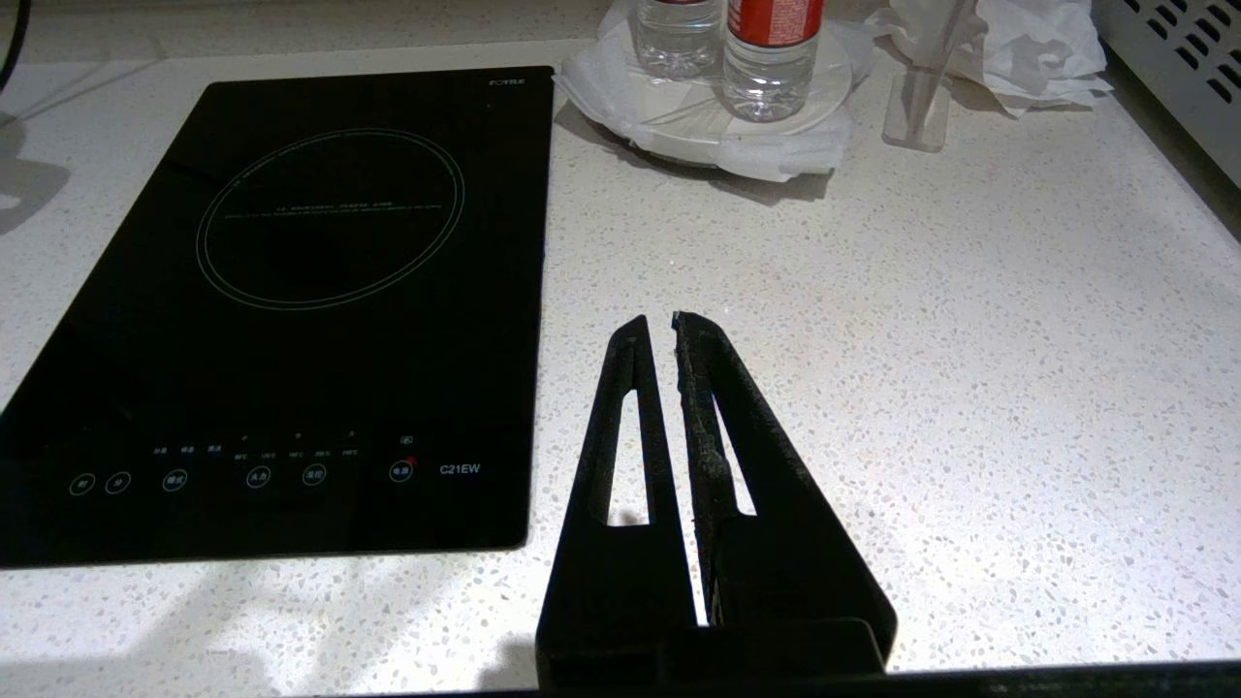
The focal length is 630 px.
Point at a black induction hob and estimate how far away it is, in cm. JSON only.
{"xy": [273, 403], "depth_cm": 35.3}
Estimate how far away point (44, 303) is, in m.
0.41
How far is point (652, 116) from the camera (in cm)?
44.7
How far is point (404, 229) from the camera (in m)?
0.43
